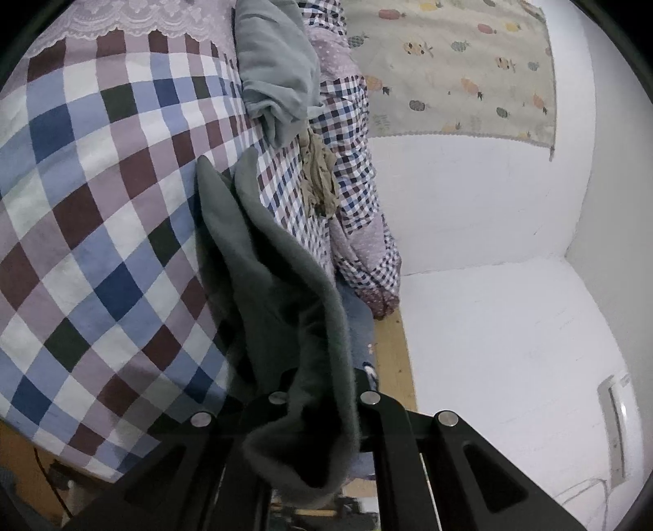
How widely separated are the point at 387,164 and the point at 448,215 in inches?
22.81

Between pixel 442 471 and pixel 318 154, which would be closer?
pixel 442 471

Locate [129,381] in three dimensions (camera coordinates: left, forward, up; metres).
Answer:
(0.109, 0.102, -0.056)

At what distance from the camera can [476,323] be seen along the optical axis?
1482 mm

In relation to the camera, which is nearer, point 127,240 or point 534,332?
point 127,240

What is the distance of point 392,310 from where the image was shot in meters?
1.501

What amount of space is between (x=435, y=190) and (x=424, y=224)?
26.6 cm

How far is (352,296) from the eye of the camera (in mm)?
1390

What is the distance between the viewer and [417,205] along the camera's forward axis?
1.515 m

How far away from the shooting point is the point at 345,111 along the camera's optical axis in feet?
2.427

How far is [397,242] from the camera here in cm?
172.3

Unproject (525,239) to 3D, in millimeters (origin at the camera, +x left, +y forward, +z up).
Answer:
(-1727, 1598, 364)

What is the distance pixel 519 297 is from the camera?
5.035 feet

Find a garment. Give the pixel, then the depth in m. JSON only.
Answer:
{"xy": [282, 294], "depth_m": 0.147}

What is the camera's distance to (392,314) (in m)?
1.617

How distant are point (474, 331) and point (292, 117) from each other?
165.2 cm

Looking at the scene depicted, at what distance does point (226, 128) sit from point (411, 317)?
1.638m

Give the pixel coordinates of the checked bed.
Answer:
[102, 204]

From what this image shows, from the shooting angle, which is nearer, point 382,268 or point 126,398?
point 126,398
